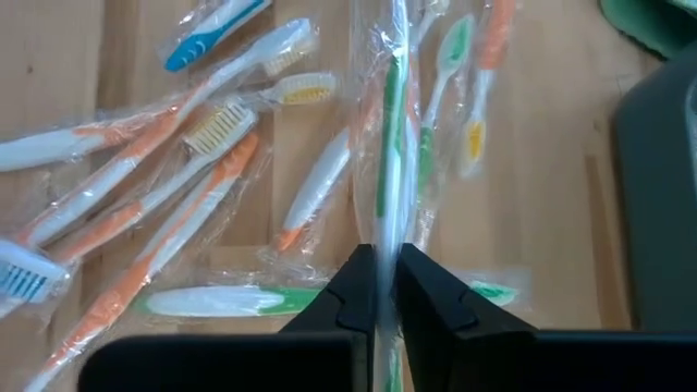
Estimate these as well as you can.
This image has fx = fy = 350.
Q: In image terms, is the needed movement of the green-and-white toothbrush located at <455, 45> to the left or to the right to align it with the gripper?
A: left
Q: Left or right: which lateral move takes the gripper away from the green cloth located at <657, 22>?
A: left
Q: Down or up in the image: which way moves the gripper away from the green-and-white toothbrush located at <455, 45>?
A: down
